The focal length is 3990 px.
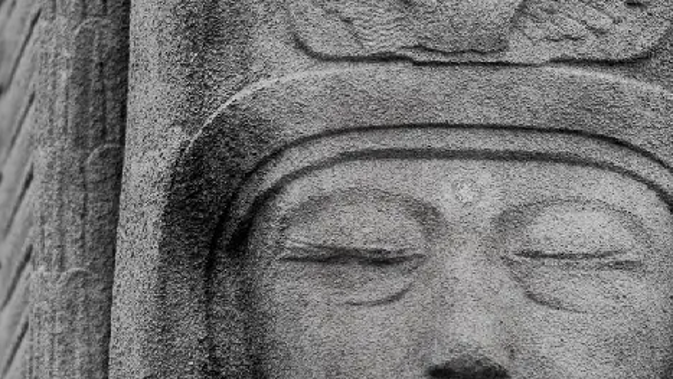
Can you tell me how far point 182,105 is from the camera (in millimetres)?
5625

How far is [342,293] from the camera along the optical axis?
550 centimetres

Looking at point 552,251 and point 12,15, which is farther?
point 12,15

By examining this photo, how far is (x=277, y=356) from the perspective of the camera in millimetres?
5556

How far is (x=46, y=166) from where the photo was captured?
6007mm

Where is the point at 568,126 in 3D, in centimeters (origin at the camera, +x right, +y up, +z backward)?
(32, 9, -549)

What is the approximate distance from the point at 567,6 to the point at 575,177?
0.24 m

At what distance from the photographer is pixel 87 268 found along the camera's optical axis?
233 inches

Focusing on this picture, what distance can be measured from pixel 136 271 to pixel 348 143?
408 millimetres

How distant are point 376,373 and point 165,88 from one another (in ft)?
1.77

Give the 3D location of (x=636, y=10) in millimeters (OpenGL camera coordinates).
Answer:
(414, 247, -5545)

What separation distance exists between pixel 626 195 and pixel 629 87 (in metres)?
0.15

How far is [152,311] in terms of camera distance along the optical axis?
18.6 feet

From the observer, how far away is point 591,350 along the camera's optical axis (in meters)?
5.46

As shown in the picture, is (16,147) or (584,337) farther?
(16,147)

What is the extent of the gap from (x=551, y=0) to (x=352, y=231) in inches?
16.6

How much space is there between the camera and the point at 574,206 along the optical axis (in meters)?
5.49

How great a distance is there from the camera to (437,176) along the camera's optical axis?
548 cm

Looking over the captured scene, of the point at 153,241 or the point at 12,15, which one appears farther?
the point at 12,15

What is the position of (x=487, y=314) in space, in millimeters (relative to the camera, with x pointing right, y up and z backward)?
(205, -170, -5419)

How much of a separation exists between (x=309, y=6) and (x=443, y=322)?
1.60 ft
